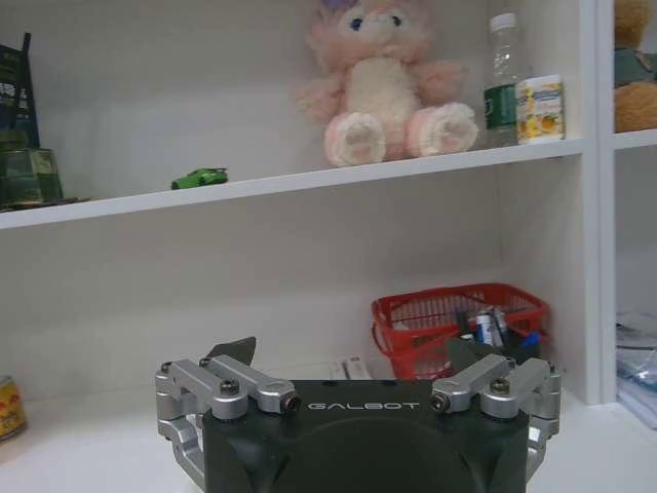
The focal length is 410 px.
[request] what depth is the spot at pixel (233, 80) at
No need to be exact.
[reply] About 67 centimetres.
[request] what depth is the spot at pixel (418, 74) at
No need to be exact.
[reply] About 58 centimetres.
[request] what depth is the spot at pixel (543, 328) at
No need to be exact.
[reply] About 62 centimetres.
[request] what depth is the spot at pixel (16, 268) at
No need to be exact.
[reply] About 72 centimetres.
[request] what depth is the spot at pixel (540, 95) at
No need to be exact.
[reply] About 49 centimetres.
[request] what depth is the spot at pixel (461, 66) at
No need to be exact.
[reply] About 57 centimetres.
